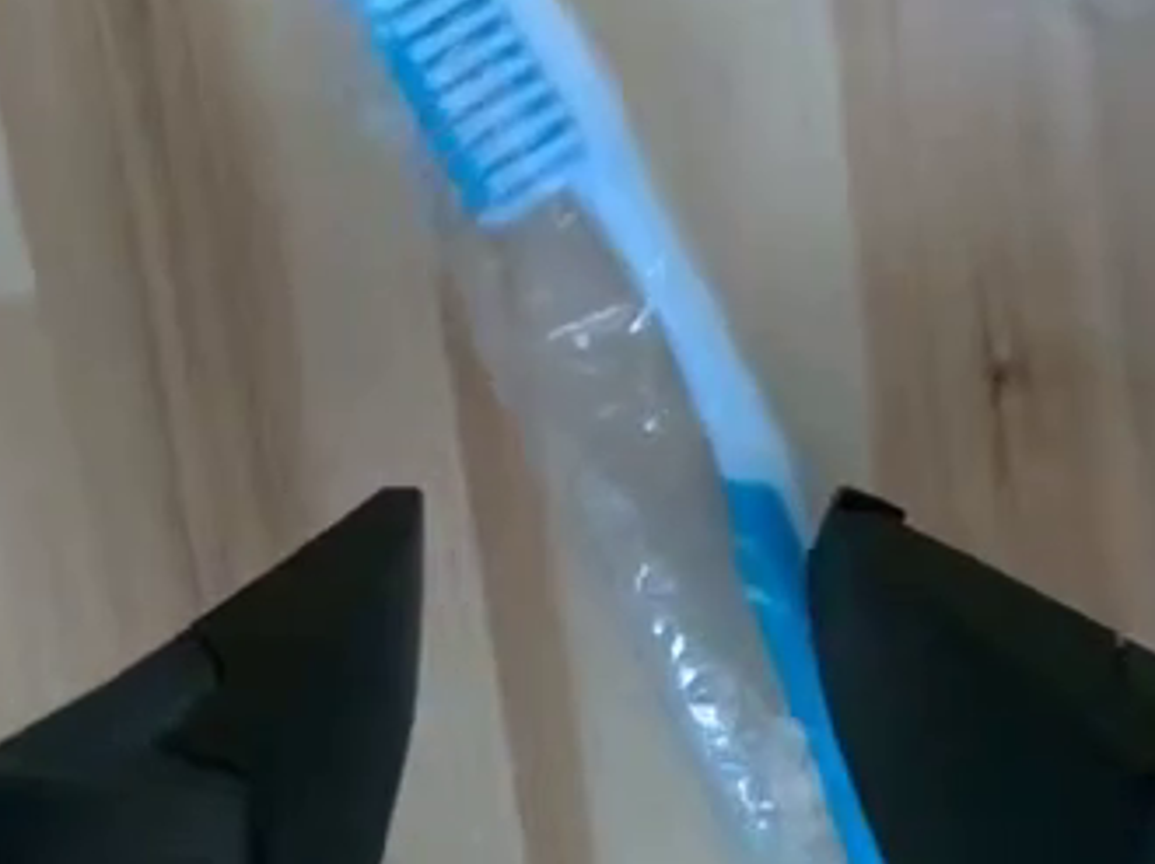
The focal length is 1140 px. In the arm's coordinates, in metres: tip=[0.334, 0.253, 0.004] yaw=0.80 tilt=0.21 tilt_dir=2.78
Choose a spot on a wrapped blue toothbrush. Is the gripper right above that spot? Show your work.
Wrapped blue toothbrush: pixel (600, 414)
Spot straight below the gripper: (622, 499)
Offset right in the image ≈ -0.002 m
Offset up in the image ≈ 0.009 m
Image right, in the arm's axes = (cos(yaw), sin(yaw)) = (cos(0.80), sin(0.80)) = (0.697, 0.717)
Image up, in the arm's axes = (-sin(yaw), cos(yaw)) = (-0.717, 0.697)
Move = offset right × image right + offset up × image up = -0.002 × (0.697, 0.717) + 0.009 × (-0.717, 0.697) = (-0.008, 0.005) m
New position = tip + move = (0.334, 0.253) + (-0.008, 0.005) = (0.326, 0.258) m
Distance to move = √((-0.008)² + 0.005²) = 0.009 m
Lined up (within 0.02 m)? 0.009 < 0.02, so yes
